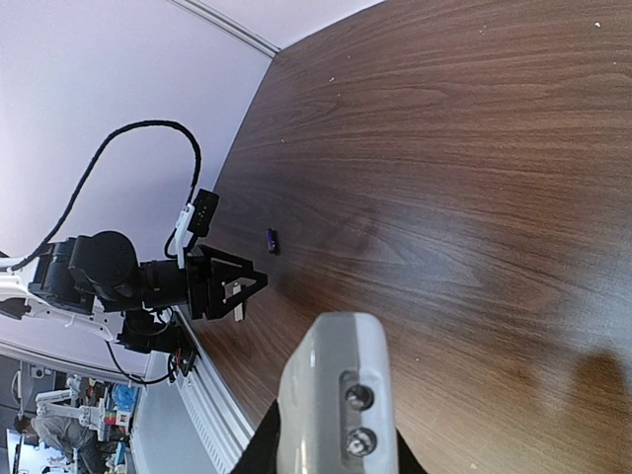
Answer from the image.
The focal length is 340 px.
Behind the point at (551, 398), at a greater camera distance, sits the point at (276, 254), by 12.2 inches.
The segment joining the point at (551, 398) and the point at (276, 254) has a length of 15.3 inches.
The point at (563, 391) and the point at (242, 361) sit about 16.2 inches from each other.
The distance from the camera to the point at (563, 391) is 6.5 inches.
